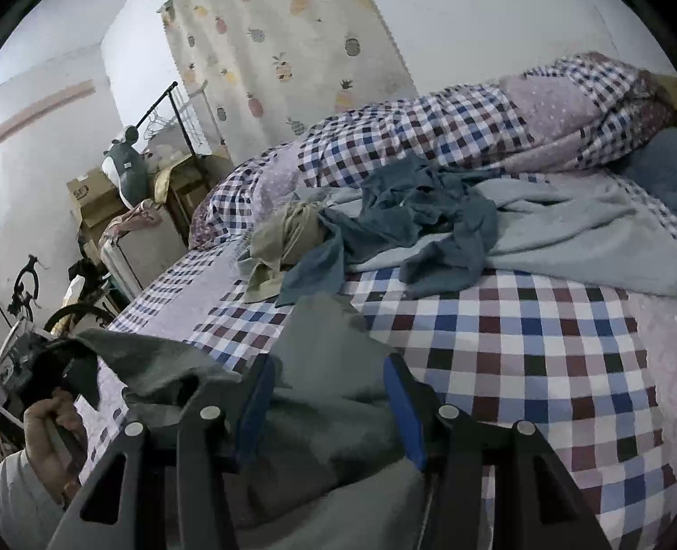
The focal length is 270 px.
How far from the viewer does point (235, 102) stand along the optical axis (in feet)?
3.922

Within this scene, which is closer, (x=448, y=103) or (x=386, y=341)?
(x=386, y=341)

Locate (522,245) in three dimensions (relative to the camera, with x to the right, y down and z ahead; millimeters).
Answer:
(263, -45, 327)

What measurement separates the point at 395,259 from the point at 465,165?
0.376 m

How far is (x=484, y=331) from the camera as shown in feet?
0.832

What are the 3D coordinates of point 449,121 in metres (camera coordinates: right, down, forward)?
(0.279, -0.388, 0.569)

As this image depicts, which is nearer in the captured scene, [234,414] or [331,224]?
[234,414]

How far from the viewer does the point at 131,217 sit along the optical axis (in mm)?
1079

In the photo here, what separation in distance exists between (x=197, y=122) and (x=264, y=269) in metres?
1.440

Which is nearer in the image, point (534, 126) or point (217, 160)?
point (534, 126)

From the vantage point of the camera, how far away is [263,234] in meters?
0.466

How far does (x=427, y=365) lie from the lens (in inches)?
9.68

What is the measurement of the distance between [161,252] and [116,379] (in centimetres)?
103.9

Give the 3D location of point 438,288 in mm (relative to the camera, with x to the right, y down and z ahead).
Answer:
(124, 16, 324)

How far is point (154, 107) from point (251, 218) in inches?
48.61

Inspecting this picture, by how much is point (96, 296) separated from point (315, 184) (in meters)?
1.584

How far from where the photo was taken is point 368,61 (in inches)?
35.35

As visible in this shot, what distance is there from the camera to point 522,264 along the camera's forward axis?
302 millimetres

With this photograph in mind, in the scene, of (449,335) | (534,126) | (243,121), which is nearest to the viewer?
(449,335)

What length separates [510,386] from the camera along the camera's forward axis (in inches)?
7.75

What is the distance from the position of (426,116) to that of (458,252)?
0.465m

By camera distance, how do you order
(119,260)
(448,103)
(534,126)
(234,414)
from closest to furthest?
1. (234,414)
2. (534,126)
3. (448,103)
4. (119,260)

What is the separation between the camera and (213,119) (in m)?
1.302
